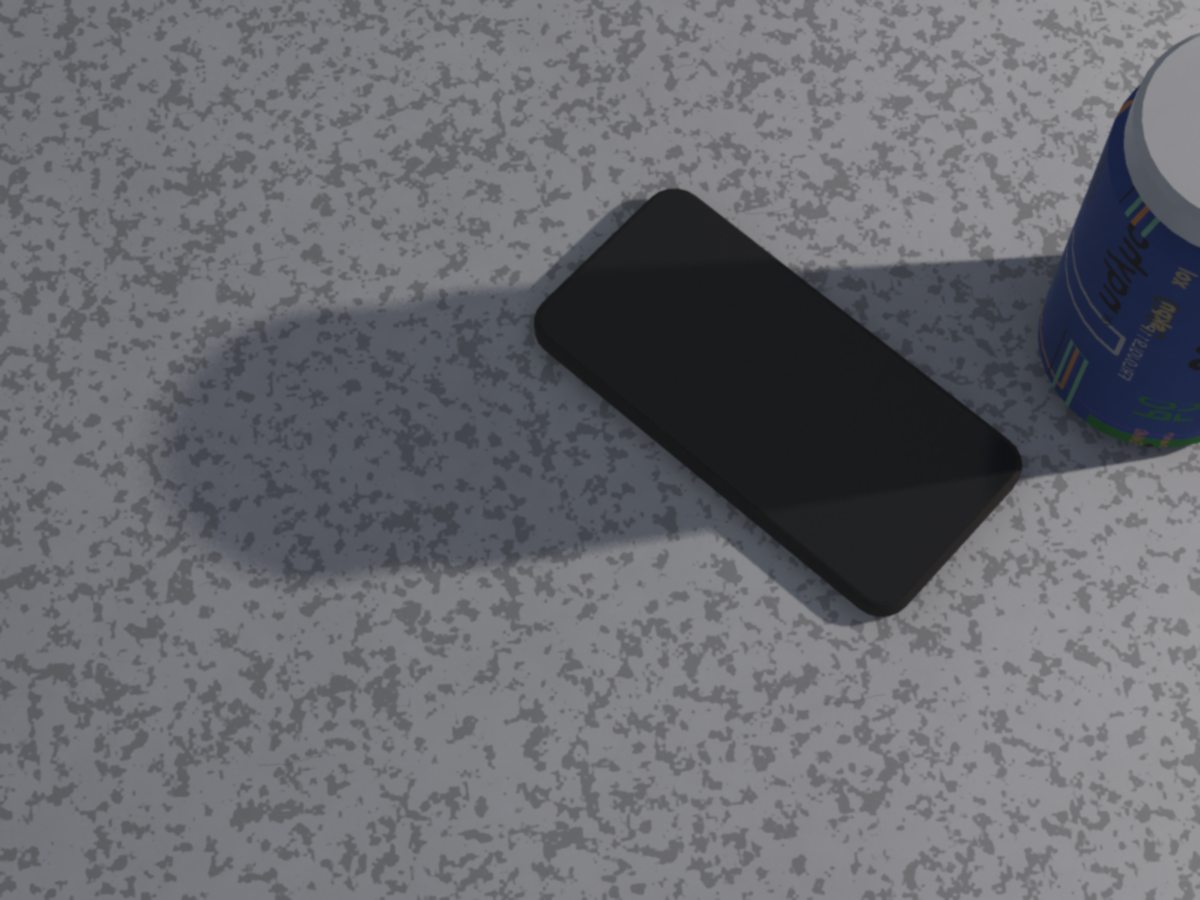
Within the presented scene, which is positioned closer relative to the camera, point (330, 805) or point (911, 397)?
point (330, 805)

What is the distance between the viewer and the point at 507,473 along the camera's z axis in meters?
0.705

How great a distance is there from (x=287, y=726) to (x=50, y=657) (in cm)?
7.4

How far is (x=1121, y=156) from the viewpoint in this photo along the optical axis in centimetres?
61.7

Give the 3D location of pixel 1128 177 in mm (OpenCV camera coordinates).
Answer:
(140, -72, 614)

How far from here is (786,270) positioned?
0.724m

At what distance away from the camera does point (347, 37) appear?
768mm

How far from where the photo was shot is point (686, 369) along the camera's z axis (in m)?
0.710

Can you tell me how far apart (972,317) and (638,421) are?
113 millimetres

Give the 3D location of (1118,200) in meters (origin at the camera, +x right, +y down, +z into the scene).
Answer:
(0.138, -0.066, 0.615)

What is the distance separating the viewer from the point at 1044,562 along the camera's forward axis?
2.275 feet

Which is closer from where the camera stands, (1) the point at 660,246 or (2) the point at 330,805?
(2) the point at 330,805

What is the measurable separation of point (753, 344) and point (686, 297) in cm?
2.6

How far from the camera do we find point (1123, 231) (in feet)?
2.030

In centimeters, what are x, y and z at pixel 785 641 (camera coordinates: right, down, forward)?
(5.5, 5.7, 68.3)

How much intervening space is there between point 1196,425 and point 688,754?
18.1cm

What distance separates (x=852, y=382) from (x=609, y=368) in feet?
0.245

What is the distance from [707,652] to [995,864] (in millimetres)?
103

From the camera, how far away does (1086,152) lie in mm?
751

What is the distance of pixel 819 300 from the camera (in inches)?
28.33
